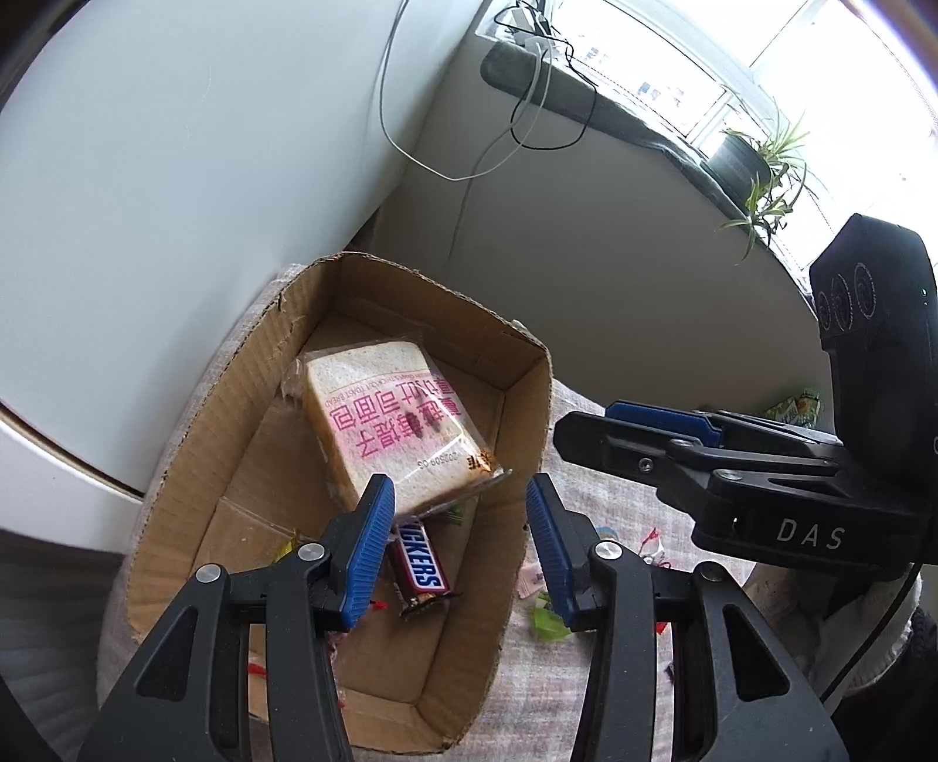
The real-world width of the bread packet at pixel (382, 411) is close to 81 mm.
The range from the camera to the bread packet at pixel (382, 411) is 184 mm.
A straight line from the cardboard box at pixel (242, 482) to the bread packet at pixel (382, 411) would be 100 mm long.
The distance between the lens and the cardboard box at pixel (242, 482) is 181 mm.
